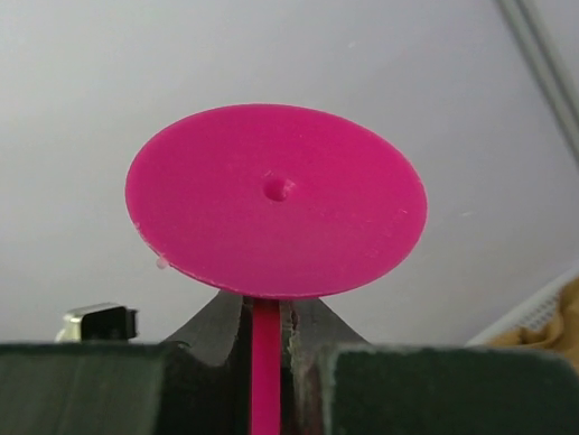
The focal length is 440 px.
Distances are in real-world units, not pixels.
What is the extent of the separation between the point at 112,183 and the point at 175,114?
140mm

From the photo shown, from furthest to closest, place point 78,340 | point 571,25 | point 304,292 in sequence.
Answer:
point 571,25
point 78,340
point 304,292

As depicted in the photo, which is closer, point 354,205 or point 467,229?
point 354,205

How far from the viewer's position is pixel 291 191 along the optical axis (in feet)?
0.35

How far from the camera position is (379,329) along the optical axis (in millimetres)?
705

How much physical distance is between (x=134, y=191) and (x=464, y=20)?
0.65 metres

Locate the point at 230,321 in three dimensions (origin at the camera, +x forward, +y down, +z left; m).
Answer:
(0.089, 0.021, 0.012)

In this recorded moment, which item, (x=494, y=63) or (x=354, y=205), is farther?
(x=494, y=63)

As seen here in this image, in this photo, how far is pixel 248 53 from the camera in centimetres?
61.5

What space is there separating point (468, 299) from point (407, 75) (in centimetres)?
36.0

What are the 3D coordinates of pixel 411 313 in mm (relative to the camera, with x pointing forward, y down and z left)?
(703, 151, -192)

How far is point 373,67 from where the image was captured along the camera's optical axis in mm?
625

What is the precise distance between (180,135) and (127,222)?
1.916ft

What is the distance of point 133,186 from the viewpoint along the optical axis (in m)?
0.10

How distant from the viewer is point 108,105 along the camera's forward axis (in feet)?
2.04

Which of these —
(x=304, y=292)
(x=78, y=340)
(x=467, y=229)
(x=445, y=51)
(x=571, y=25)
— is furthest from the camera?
(x=467, y=229)

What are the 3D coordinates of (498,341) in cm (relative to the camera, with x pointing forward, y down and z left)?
(65.2, 18.1, -30.6)

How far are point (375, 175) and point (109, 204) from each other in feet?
2.02

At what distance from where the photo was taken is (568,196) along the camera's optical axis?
676 millimetres

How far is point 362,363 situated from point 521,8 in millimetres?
710

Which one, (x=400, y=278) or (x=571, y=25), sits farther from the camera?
(x=400, y=278)

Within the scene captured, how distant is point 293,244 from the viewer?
0.10 metres

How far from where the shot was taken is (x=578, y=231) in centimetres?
68.9
